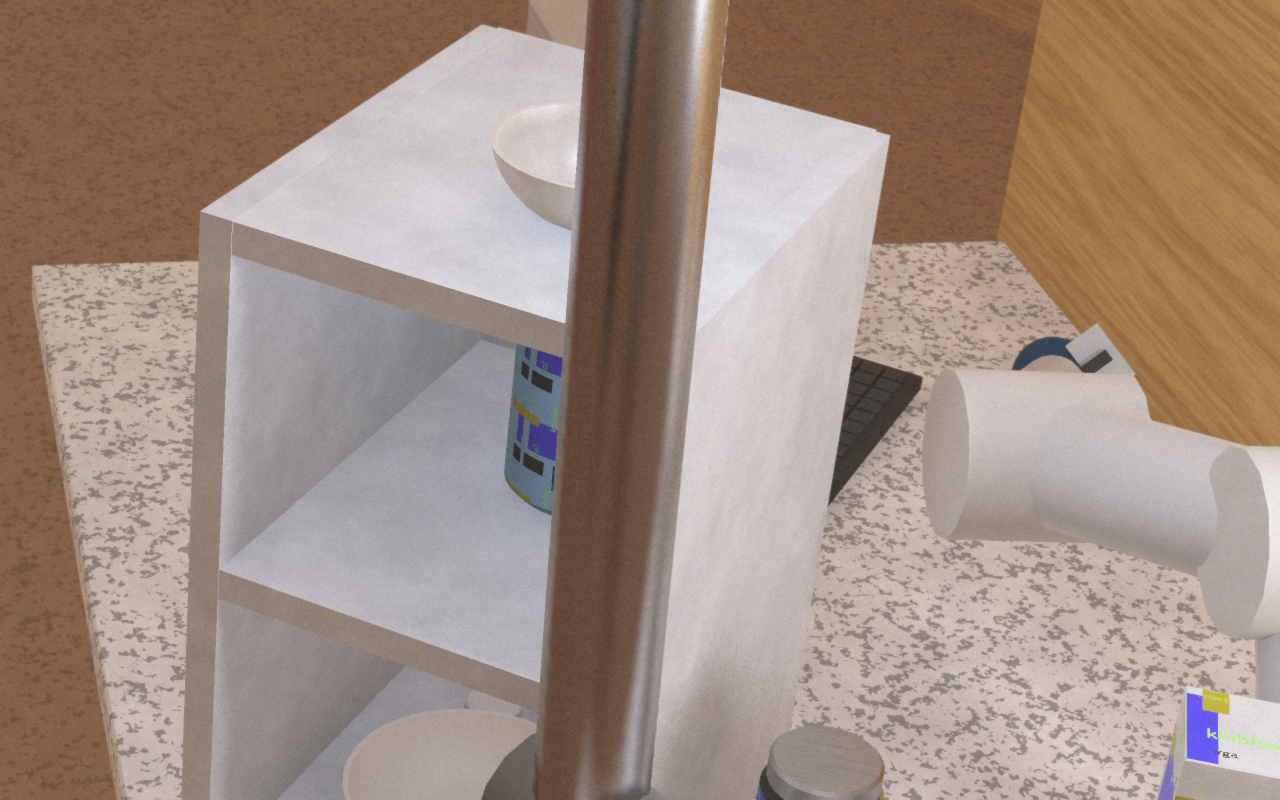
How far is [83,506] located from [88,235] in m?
2.16

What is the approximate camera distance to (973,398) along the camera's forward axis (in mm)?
1511

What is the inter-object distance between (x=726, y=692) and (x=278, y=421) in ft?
0.95

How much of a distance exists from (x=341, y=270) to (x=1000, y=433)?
16.79 inches

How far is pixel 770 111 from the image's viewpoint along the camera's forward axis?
1.46m

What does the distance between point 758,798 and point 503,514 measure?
0.20m

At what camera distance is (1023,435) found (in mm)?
1505

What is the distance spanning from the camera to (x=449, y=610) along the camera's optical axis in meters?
1.36

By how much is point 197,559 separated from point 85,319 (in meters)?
0.69

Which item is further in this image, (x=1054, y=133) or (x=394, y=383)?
(x=1054, y=133)

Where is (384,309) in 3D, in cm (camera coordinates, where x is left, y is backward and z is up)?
(13.9, -146.7, 4.9)

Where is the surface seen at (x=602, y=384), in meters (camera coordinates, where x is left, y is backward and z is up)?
(0.015, -1.106, 0.006)

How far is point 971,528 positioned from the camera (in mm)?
1522

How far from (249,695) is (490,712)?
0.17 meters

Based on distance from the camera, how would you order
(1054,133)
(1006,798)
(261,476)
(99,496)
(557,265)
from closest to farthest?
(557,265), (261,476), (1006,798), (99,496), (1054,133)

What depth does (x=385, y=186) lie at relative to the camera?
1.32 metres

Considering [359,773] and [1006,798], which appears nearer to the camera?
[359,773]

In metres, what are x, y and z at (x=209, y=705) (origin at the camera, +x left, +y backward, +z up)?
(0.226, -1.412, -0.160)

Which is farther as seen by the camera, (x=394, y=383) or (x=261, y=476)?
(x=394, y=383)

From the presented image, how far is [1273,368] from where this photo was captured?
1.89 metres

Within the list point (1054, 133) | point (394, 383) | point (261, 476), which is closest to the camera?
point (261, 476)

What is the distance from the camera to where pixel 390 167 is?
1345 millimetres

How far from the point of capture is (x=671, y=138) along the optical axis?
1.05 m
